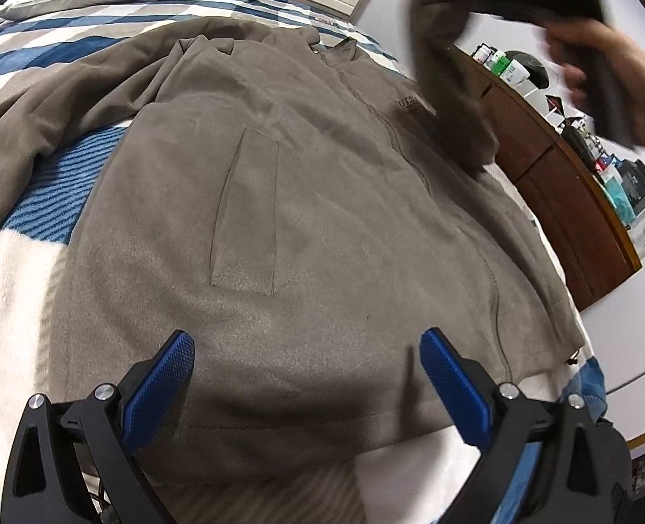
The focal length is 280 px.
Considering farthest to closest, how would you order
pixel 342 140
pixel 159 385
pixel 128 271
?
pixel 342 140 → pixel 128 271 → pixel 159 385

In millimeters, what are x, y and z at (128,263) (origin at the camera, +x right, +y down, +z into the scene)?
(-85, 1, 103)

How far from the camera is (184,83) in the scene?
0.192 metres

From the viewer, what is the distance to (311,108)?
245mm

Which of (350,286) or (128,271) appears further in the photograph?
(350,286)

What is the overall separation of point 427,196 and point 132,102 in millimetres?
287

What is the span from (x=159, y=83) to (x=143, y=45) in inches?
2.78

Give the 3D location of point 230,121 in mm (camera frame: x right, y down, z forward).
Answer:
(-72, -112, 194)

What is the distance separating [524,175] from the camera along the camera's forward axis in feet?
2.456

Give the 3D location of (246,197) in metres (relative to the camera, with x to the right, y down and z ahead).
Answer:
(-0.045, -0.039, 0.162)

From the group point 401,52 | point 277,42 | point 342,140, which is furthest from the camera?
point 401,52

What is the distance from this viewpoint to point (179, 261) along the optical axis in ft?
0.383

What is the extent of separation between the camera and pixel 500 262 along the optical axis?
0.859 ft

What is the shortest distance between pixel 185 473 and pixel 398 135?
37.7 cm

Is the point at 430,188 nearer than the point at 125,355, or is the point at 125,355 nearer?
the point at 125,355

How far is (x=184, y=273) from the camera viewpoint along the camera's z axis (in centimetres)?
11.5

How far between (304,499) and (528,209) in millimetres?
661

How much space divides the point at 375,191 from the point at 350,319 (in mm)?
123

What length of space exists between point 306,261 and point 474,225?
0.220m

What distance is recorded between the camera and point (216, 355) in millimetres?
104

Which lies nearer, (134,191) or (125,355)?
(125,355)

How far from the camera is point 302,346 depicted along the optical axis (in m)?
0.121

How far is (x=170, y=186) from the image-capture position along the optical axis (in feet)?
0.446
